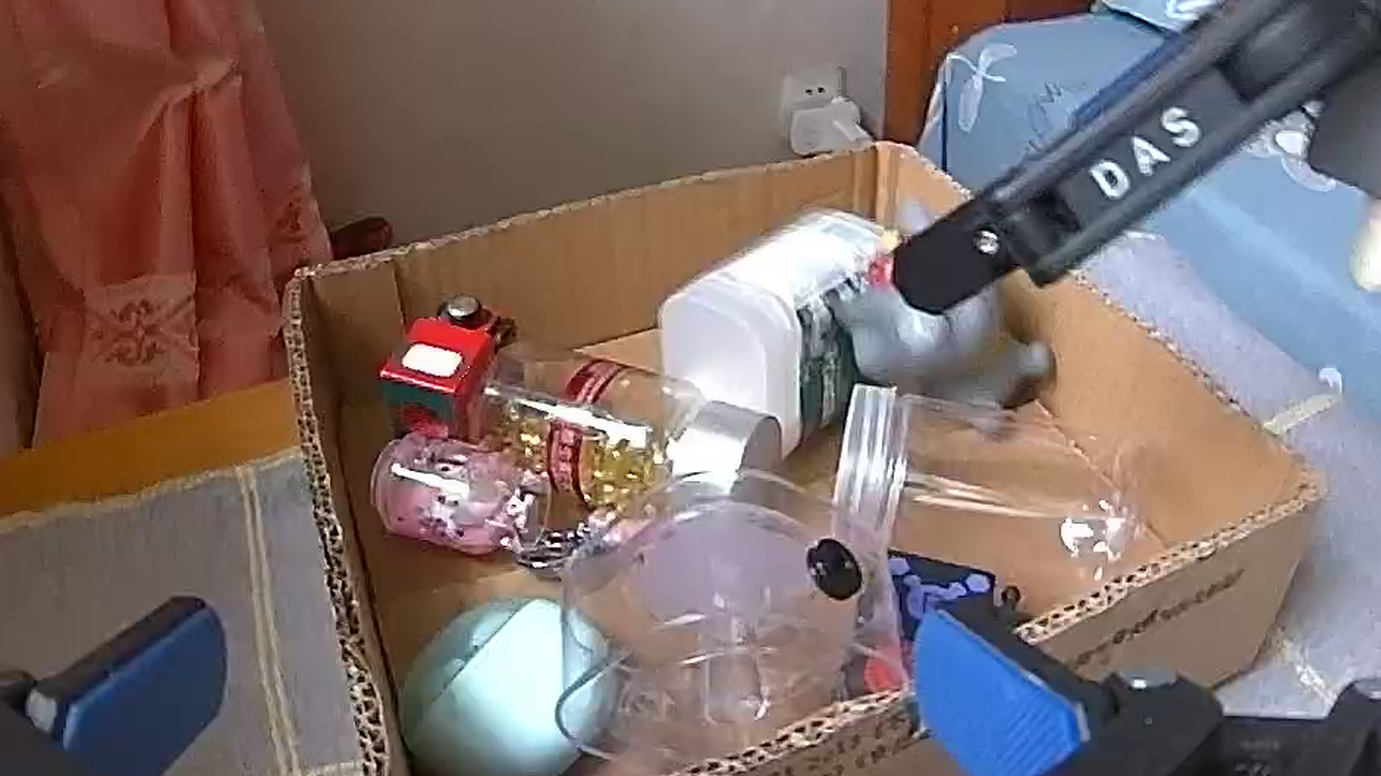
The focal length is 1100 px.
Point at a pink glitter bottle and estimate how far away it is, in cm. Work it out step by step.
Position in the image: (443, 503)
Opposite edges: (375, 469), (541, 519)
Span in pixels = √((541 − 375)² + (519 − 469)²) = 173 px
True span ≈ 5.4 cm
Distance = focal length × true span ÷ span in pixels = 1100 × 5.4 ÷ 173 = 34.3 cm
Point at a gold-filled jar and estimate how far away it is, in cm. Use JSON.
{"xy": [598, 429], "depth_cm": 33.3}
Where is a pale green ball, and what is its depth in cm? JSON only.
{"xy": [502, 694], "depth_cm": 26.5}
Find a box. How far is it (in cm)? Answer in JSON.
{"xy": [1142, 615], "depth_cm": 22.6}
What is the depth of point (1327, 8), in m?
0.147
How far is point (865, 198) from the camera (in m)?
0.446
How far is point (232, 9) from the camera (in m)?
0.760
